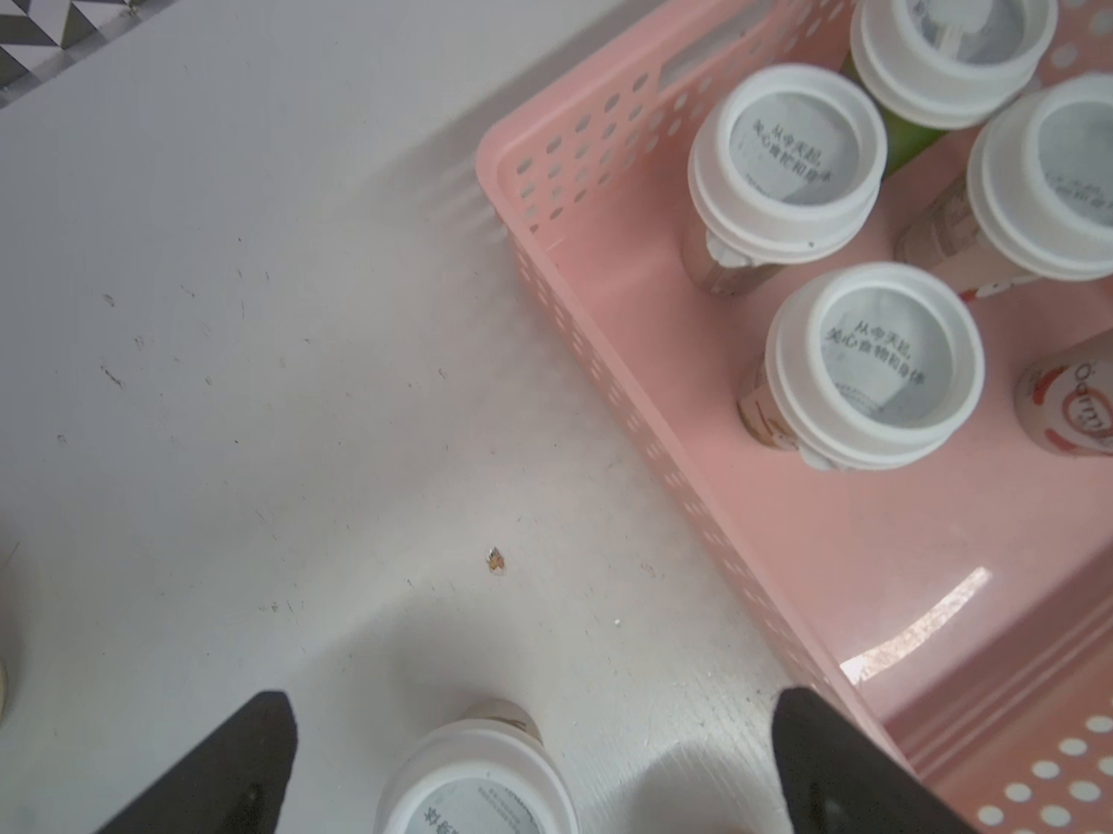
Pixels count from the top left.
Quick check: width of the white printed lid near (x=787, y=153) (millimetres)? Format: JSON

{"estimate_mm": 69}

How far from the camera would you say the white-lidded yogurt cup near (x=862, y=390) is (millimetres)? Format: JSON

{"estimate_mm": 184}

